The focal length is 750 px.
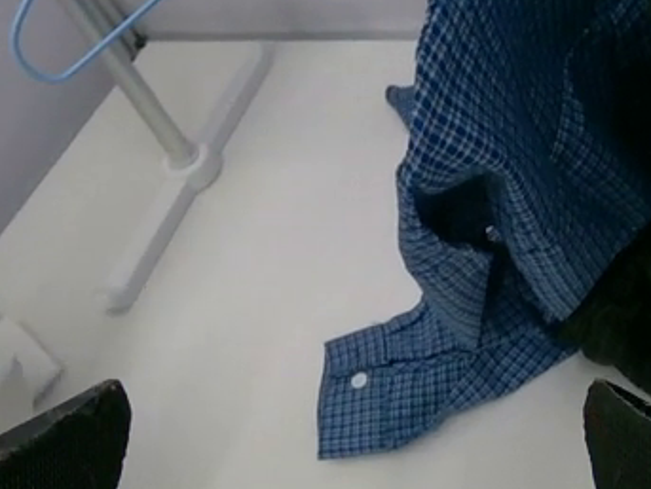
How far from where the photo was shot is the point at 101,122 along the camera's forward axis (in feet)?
3.15

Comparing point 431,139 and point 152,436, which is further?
point 152,436

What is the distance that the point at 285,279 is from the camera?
67.3cm

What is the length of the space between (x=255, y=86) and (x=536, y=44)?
575 millimetres

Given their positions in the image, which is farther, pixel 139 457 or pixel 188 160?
pixel 188 160

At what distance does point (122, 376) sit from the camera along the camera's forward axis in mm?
676

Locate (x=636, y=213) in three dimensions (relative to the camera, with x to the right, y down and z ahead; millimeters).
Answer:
(180, -18, 422)

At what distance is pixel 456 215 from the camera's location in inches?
12.90

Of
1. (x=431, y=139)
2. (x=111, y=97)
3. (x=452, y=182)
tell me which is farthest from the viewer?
(x=111, y=97)

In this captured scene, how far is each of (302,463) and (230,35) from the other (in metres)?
0.65

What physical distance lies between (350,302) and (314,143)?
0.22m

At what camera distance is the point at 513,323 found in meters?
0.49

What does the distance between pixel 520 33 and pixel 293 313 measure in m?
0.38

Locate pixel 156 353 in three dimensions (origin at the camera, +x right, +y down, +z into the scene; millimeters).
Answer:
(-152, 99, 679)

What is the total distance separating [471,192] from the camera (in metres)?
0.33

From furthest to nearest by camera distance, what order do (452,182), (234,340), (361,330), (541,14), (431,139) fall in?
(234,340) > (361,330) > (541,14) > (452,182) > (431,139)

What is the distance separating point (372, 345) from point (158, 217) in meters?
0.30

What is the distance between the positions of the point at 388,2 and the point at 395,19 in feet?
0.08

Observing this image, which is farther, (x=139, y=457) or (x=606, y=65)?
(x=139, y=457)

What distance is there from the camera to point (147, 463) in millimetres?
605

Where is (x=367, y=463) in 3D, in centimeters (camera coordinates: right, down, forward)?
(3.0, 15.9, 52.9)

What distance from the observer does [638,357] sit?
0.47 m

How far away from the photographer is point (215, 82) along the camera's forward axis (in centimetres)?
91.6
